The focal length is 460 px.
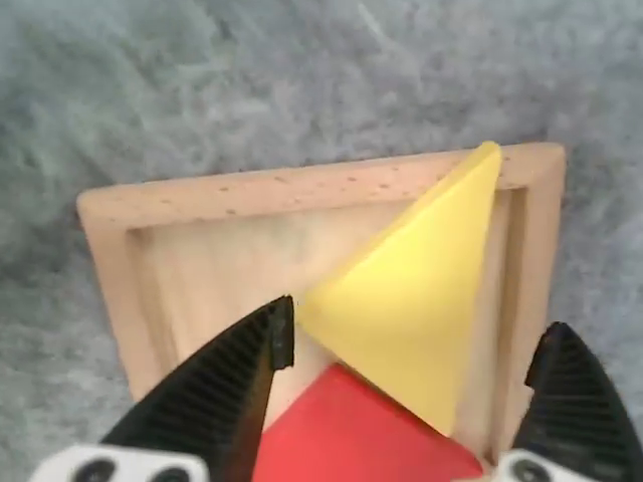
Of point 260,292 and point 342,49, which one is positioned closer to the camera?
point 342,49

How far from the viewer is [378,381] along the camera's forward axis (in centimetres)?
13.9

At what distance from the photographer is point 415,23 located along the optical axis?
0.371 ft

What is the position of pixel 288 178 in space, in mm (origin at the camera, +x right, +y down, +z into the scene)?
(-7, -15, 119)

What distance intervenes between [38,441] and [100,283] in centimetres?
6.6

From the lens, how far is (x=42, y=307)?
131 millimetres

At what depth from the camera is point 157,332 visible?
0.13 m

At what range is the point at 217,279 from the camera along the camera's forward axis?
0.438 feet

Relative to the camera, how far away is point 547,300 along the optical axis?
13.7 cm

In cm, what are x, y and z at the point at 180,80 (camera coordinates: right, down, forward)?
(-3.4, -3.9, 11.5)

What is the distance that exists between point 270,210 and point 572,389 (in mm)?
80

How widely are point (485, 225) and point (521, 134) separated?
1.10 inches

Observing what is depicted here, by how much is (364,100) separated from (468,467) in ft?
0.42

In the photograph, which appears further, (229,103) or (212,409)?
(229,103)

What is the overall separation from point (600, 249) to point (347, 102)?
3.59 inches

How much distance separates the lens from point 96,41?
11.1cm

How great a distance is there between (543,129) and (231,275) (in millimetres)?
96

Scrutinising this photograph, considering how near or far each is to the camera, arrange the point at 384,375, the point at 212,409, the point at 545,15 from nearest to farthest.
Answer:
the point at 212,409, the point at 545,15, the point at 384,375

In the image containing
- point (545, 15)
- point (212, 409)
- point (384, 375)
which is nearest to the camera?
point (212, 409)

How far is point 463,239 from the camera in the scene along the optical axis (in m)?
0.12

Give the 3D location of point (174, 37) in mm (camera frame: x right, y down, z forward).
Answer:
(-35, -48, 112)

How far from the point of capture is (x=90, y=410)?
14.4 cm

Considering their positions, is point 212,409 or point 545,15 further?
point 545,15
